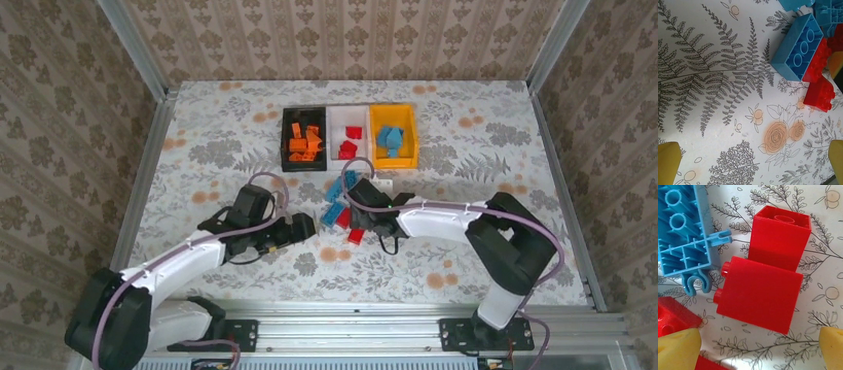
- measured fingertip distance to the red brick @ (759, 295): 3.2 cm.
